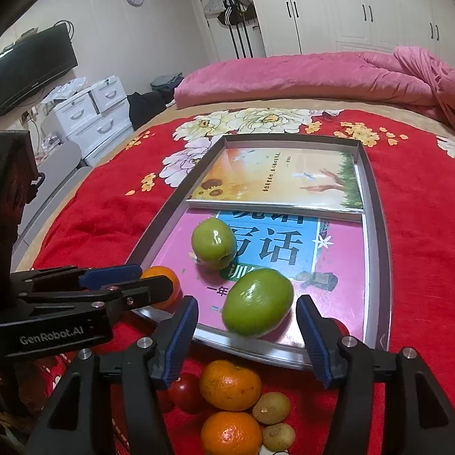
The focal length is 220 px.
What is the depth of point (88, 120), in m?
0.900
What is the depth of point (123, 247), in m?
0.257
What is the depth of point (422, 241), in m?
0.169
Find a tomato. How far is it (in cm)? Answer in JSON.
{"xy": [186, 392], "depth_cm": 12.3}
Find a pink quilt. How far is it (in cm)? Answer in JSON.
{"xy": [321, 82], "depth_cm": 47.7}
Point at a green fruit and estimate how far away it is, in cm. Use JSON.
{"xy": [258, 302], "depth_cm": 13.5}
